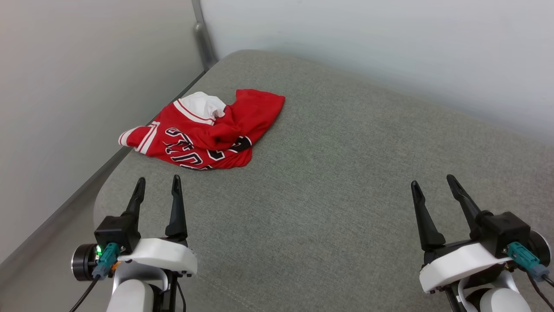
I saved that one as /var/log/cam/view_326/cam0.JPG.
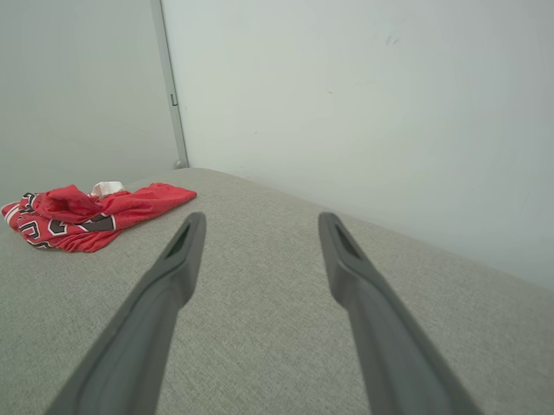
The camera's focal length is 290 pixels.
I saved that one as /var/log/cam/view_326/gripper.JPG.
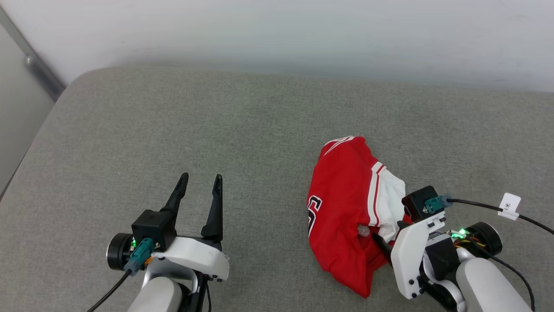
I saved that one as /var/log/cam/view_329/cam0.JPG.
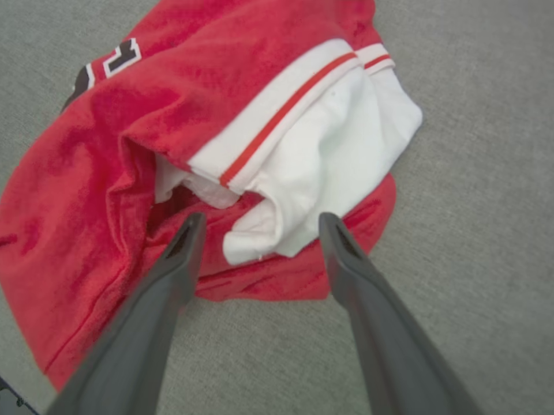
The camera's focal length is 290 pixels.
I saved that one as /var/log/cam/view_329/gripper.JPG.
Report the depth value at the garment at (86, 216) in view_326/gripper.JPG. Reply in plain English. Looks like 36.3 centimeters.
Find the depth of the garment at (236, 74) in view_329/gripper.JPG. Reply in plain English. About 10.7 centimeters.
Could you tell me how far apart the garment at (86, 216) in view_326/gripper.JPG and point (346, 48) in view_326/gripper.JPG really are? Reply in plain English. 52.2 centimeters or so.
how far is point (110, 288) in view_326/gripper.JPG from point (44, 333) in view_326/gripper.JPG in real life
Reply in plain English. About 7.0 centimeters, straight-line.
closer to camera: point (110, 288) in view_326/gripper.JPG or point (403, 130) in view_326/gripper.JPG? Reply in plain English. Point (110, 288) in view_326/gripper.JPG, by the look of it.
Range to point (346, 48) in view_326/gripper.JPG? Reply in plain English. It's roughly 52.6 centimeters from the lens.
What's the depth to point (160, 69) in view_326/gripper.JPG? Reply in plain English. Depth: 83.8 centimeters.
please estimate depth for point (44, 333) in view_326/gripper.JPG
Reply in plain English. Roughly 25.3 centimeters from the viewpoint.
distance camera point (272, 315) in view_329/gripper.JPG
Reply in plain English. Depth: 14.5 centimeters.
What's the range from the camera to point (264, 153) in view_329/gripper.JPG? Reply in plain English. 10.3 centimeters from the camera.
